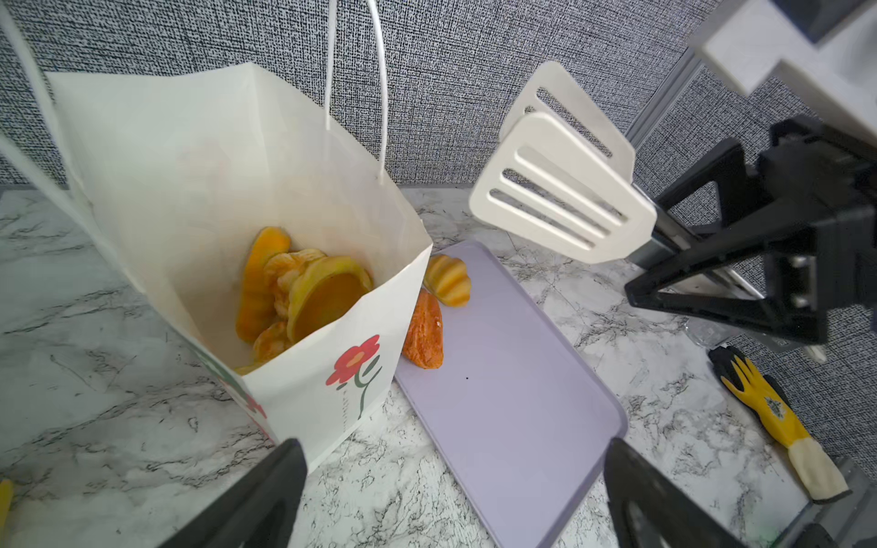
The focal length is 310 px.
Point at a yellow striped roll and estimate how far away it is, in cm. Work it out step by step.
Position in the image: (448, 280)
Edges: (442, 303), (455, 257)
Size in pixels = sqrt((455 - 442)^2 + (303 - 257)^2) = 48 px
True size ≈ 7.0 cm
Depth = focal length * true size / size in pixels = 310 * 7.0 / 48 = 45.2 cm
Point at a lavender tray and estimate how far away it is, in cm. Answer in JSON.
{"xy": [513, 403], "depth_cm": 42.3}
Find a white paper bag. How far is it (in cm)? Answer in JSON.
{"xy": [190, 156], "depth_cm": 23.5}
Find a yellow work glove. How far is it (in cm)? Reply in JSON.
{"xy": [778, 417], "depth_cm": 51.8}
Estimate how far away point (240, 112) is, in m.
0.24
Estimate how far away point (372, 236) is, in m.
0.25
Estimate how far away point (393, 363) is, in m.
0.27
